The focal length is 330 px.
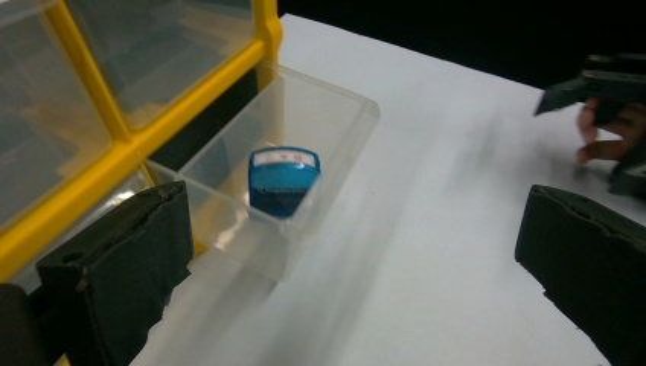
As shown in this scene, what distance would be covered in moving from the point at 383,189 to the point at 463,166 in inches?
3.76

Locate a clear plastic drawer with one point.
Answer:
(285, 162)

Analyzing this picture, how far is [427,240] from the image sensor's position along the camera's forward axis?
11.06 inches

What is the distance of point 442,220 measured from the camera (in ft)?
0.971

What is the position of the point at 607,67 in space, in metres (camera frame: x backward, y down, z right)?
(-0.277, -0.097, 0.240)

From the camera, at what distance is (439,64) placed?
461 millimetres

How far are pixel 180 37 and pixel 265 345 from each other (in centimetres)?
19.3

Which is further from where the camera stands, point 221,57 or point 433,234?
point 433,234

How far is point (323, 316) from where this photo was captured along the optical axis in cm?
23.5

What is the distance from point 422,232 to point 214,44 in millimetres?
215

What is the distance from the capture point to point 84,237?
0.061 m

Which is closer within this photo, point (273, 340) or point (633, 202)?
point (273, 340)

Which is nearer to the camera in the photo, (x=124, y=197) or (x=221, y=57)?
(x=124, y=197)

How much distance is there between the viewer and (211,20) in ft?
0.600

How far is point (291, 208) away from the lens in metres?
0.230

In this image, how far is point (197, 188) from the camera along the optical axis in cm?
16.9

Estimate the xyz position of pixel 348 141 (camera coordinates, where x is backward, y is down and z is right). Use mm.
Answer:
(-200, -26, 15)
